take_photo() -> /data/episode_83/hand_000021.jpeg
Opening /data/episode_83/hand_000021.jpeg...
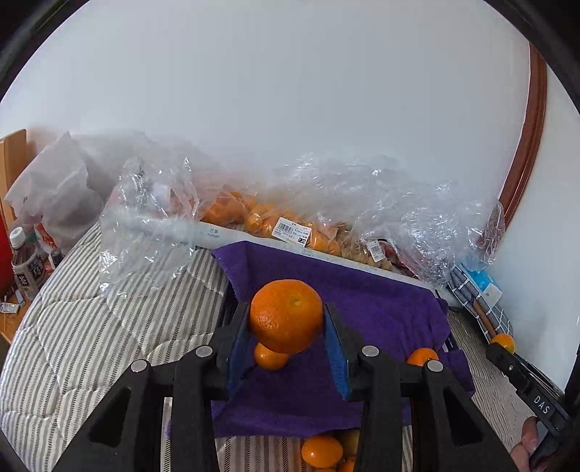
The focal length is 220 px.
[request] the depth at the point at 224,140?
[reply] 355 mm
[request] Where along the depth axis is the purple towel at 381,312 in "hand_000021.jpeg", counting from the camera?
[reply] 291 mm
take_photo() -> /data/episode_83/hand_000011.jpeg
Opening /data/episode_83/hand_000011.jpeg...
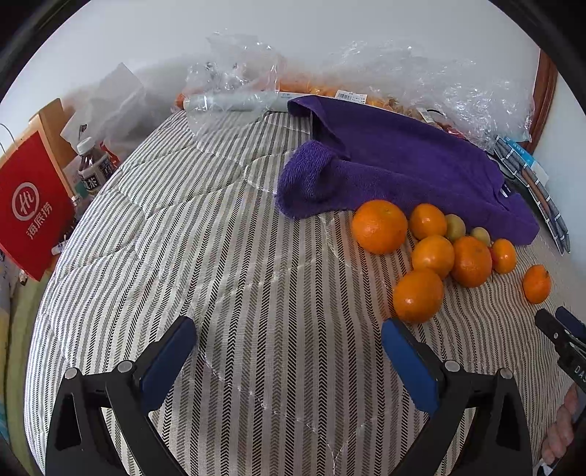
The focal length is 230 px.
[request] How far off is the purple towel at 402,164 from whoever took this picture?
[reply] 230 mm
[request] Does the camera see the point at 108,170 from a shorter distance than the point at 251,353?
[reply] nope
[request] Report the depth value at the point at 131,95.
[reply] 276 mm
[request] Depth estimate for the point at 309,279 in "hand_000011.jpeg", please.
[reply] 139 mm
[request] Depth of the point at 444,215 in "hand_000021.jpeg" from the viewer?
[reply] 335 mm
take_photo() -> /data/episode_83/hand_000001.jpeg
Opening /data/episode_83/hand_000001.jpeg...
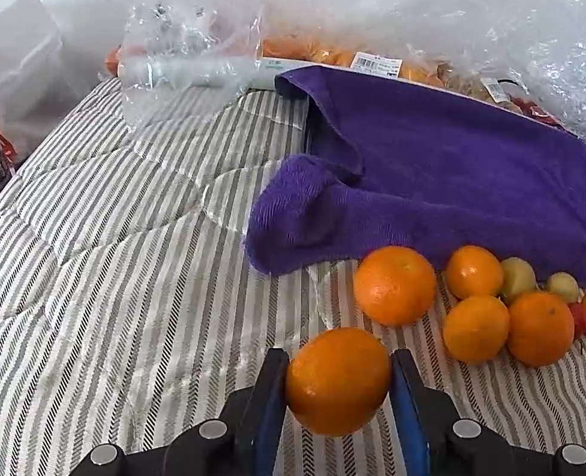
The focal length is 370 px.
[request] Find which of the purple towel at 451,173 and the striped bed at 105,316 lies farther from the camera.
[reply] the purple towel
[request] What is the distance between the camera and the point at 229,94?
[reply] 293 mm
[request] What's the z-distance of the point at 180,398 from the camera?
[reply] 140 mm
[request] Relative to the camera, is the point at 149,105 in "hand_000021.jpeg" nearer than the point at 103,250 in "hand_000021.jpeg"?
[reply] nope
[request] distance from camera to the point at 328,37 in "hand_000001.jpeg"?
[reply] 417 mm
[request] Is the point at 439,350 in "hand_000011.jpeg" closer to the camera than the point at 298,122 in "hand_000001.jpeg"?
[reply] yep
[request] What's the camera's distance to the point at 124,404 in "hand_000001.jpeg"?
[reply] 134 mm
